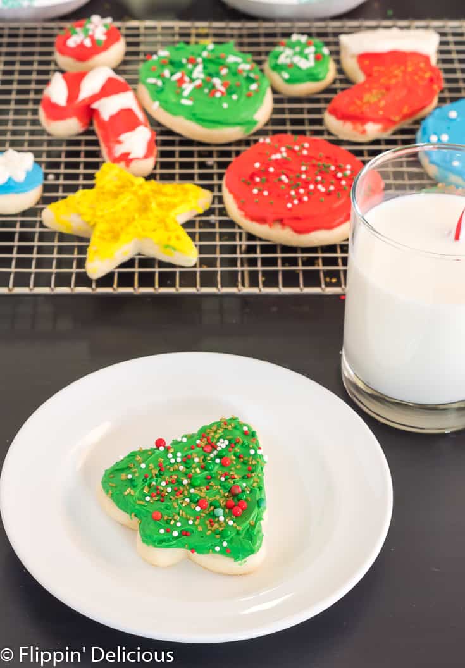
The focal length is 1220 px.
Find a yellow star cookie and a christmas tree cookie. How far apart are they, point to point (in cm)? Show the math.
Yellow star cookie: pixel (130, 218), depth ≈ 71.2 cm
Christmas tree cookie: pixel (193, 498), depth ≈ 57.3 cm
Offset in the image plane ≈ 15.0 cm
Depth offset = 71.2 - 57.3 = 13.9 cm
Straight-line distance = √(offset in the image plane² + depth offset²) = √(15.0² + 13.9²) = 20.5 cm
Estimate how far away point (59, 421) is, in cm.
60.2
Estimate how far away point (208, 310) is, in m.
0.70
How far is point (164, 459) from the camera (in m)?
0.59
